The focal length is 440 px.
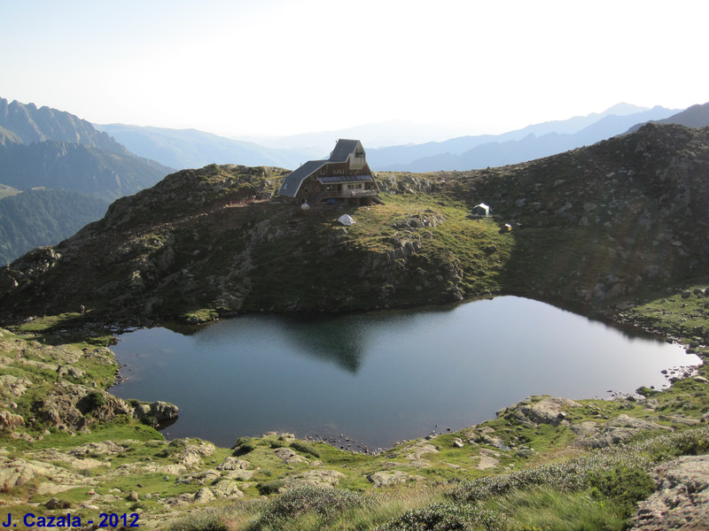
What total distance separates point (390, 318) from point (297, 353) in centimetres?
1726

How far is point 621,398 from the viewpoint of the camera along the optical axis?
47.5m

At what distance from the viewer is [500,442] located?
3909 centimetres

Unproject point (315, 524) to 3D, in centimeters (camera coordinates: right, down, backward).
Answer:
(-148, 992, -1667)

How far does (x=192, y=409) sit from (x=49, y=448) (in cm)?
1536

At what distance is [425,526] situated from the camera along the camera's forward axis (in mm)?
14570

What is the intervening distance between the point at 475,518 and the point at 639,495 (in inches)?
213

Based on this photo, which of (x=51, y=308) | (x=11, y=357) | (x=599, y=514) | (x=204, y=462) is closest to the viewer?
(x=599, y=514)

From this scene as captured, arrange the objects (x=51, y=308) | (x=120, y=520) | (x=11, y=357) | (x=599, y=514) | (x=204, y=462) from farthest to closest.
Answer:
1. (x=51, y=308)
2. (x=11, y=357)
3. (x=204, y=462)
4. (x=120, y=520)
5. (x=599, y=514)

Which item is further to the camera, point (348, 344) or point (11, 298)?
point (11, 298)

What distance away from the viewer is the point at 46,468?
86.4 feet

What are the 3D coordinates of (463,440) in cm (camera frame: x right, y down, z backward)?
(999, 1610, -4006)

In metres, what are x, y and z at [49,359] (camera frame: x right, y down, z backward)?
(-33.49, 10.35, -47.78)

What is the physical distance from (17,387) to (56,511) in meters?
23.2

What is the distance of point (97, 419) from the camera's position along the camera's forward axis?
4141 cm

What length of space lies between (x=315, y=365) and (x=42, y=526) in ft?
129

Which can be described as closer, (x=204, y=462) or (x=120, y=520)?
(x=120, y=520)

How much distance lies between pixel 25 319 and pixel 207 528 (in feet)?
225

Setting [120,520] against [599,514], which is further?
[120,520]

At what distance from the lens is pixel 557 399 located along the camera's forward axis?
152 feet

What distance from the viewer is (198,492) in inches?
1056

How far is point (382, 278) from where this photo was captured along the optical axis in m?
77.4

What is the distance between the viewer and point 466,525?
14023mm
